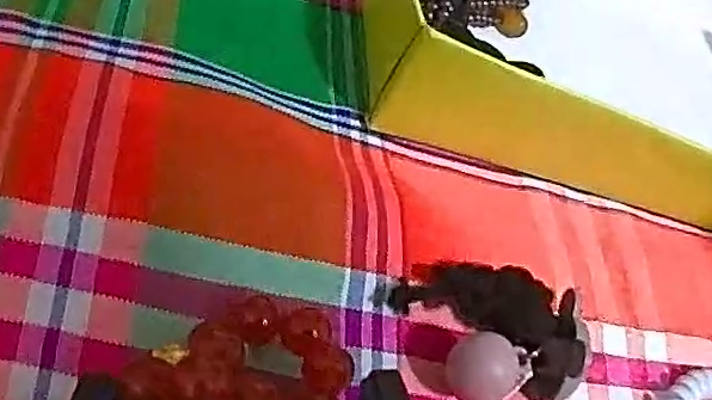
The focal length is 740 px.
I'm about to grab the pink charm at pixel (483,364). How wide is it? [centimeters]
1.6
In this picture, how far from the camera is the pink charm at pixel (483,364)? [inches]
5.5
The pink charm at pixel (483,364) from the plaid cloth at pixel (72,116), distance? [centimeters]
10.3
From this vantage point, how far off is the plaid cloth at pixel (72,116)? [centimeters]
16.0
